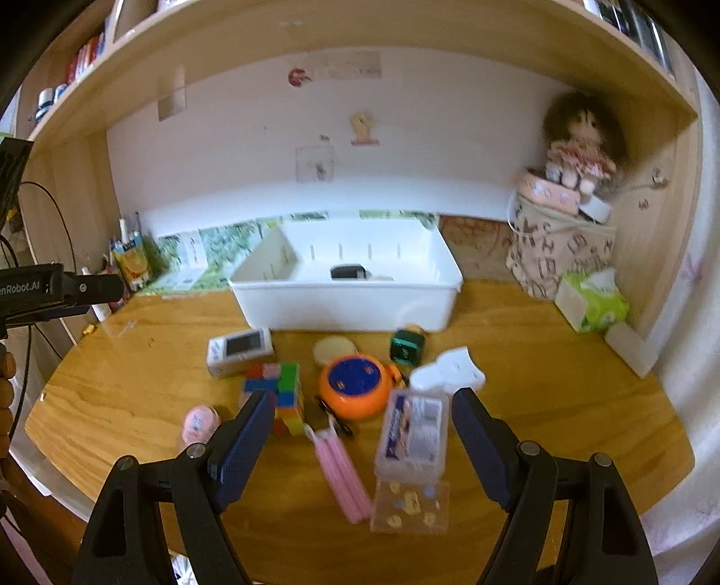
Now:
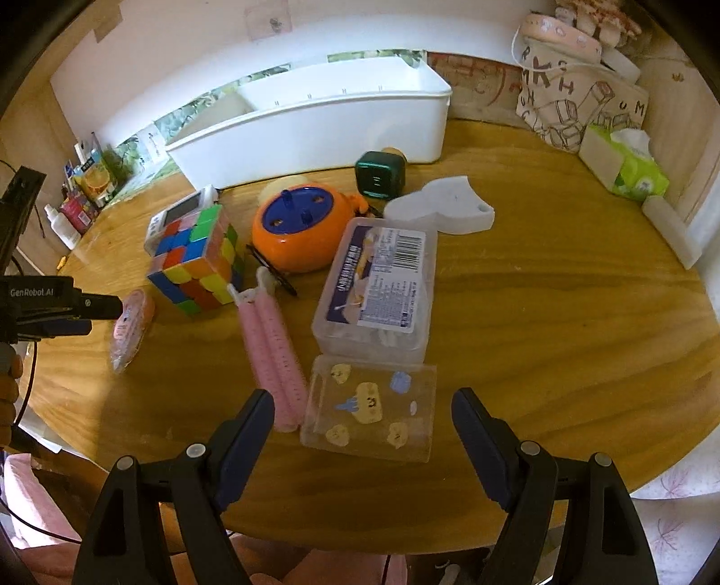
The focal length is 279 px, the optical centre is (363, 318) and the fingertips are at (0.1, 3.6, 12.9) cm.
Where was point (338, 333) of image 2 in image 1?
[393, 465]
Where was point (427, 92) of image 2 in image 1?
[443, 284]
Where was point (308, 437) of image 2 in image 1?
[376, 523]
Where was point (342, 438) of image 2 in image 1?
[397, 522]
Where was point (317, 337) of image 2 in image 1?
[378, 467]
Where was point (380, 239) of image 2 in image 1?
[414, 405]
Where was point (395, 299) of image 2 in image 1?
[425, 444]
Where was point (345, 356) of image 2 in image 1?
[395, 478]
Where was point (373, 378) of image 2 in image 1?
[413, 489]
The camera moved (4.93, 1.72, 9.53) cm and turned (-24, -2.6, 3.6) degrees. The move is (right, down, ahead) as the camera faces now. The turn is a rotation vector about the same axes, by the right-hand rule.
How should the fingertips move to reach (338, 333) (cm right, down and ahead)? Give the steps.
Match in image 1: (393, 465)
Lens distortion: too large to triangulate
Estimated depth: about 13.2 cm
Right of the camera = (x - centre x) * depth / focal length = (338 - 363) * 13.2 / 279 = -1.2 cm
Down from the camera = (y - centre y) * depth / focal length = (333 - 318) * 13.2 / 279 = 0.7 cm
Offset = (right, down, depth) - fingertips = (-1.2, 0.7, 13.2) - (0.1, 3.6, 12.9) = (-1.3, -2.9, 0.3) cm
Between the fingers? no
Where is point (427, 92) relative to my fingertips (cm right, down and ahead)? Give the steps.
Match in image 1: (443, 284)
Lens distortion: too large to triangulate
Estimated depth: about 17.1 cm
Right of the camera: about 5.4 cm
Down from the camera: about -18.9 cm
Offset = (right, down, depth) - fingertips = (5.4, -18.9, 17.1) - (0.1, 3.6, 12.9) = (5.3, -22.5, 4.2) cm
Between the fingers? no
